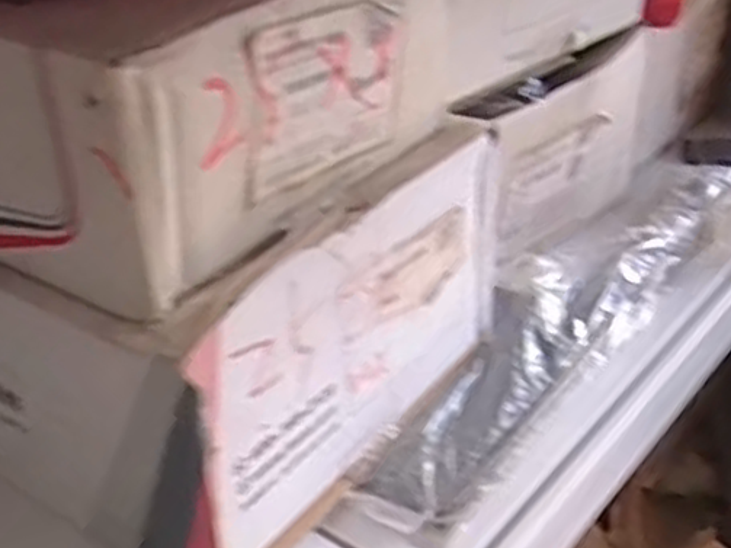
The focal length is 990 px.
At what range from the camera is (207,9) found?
337 millimetres

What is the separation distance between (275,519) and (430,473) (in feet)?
0.262

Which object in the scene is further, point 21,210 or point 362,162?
point 362,162

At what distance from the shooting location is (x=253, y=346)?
0.379m

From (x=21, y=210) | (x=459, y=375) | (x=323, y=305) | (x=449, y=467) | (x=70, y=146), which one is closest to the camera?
(x=70, y=146)

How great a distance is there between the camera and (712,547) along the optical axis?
0.687 metres

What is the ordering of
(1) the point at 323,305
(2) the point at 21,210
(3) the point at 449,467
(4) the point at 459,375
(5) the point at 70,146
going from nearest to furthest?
(5) the point at 70,146
(2) the point at 21,210
(1) the point at 323,305
(3) the point at 449,467
(4) the point at 459,375

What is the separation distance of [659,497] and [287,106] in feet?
2.657

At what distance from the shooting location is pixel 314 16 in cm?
36.5

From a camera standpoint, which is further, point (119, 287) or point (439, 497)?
point (439, 497)

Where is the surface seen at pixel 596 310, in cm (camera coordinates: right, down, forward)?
(12.7, 2.0, 55.3)

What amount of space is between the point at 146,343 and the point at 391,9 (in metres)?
0.172

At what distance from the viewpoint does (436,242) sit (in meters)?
0.467

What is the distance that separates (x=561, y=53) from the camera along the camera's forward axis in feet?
1.906

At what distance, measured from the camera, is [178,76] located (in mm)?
314

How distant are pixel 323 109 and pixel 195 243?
77 millimetres

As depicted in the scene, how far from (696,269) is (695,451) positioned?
0.536m

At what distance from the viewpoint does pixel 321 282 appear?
1.319 feet

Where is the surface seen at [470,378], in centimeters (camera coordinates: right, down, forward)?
(5.2, 5.3, 50.5)

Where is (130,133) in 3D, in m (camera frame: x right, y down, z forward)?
(-0.075, -0.045, 0.308)

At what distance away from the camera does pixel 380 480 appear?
0.456 meters

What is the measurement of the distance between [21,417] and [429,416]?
0.194 m

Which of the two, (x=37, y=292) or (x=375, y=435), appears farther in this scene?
(x=375, y=435)
